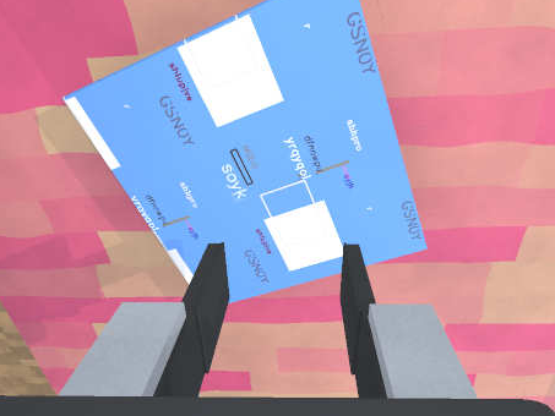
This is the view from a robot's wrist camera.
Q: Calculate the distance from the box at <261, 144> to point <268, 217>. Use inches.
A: 1.4 inches.
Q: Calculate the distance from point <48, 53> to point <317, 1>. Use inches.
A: 5.2 inches.
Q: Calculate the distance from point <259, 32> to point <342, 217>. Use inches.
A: 3.5 inches.
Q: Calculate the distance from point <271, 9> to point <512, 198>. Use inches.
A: 6.1 inches.
